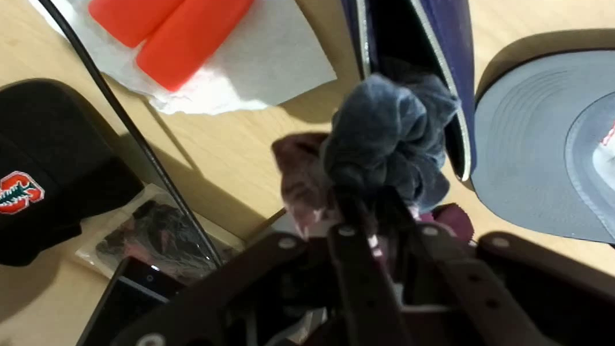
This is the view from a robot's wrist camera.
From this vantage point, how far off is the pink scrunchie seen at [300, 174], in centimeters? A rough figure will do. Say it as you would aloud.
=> eighteen centimetres
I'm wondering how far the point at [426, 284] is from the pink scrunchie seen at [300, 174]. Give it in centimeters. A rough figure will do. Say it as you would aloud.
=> eight centimetres
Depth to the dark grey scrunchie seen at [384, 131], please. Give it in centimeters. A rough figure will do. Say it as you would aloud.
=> sixteen centimetres
